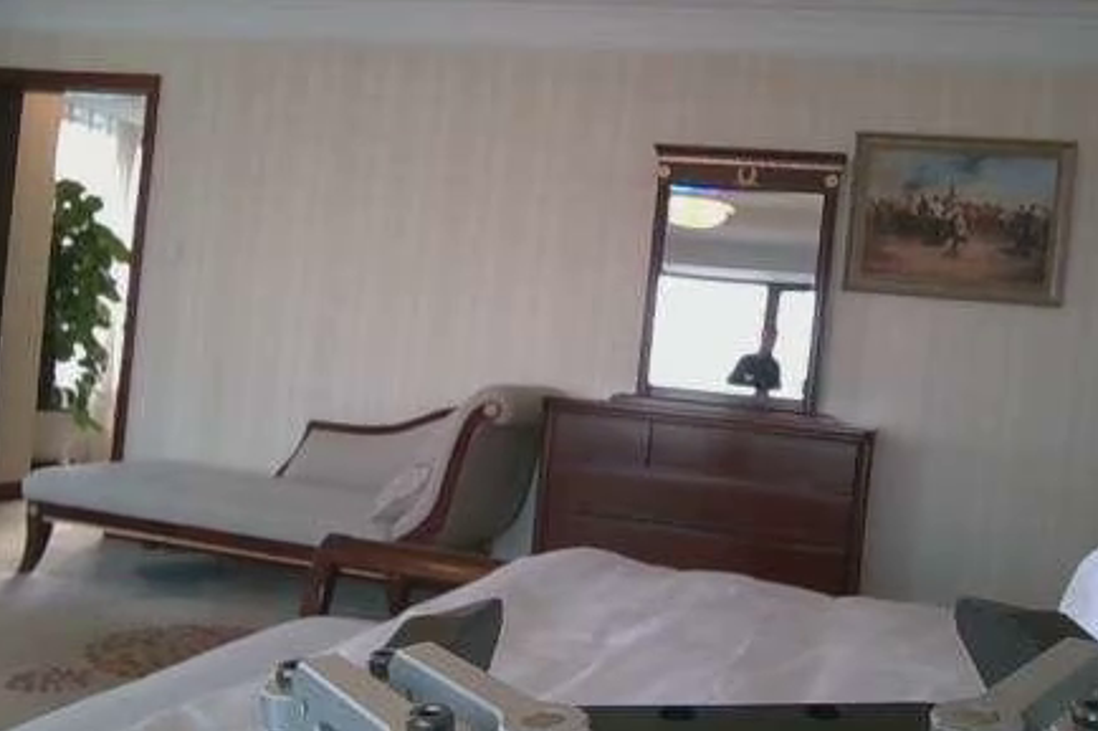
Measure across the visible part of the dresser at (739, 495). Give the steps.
Physical span ≈ 111.4 cm
Edges: (539, 473), (864, 509)
Apparent span = sqrt((864 - 539)^2 + (509 - 473)^2) = 327 px
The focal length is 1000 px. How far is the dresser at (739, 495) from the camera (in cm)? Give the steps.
Depth = focal length * physical span / apparent span = 1000 * 111.4 / 327 = 340.7 cm
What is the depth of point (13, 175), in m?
4.540
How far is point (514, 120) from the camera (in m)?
4.013
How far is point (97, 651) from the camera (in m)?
2.834
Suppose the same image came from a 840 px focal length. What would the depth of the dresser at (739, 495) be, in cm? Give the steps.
Depth = focal length * physical span / apparent span = 840 * 111.4 / 327 = 286.2 cm
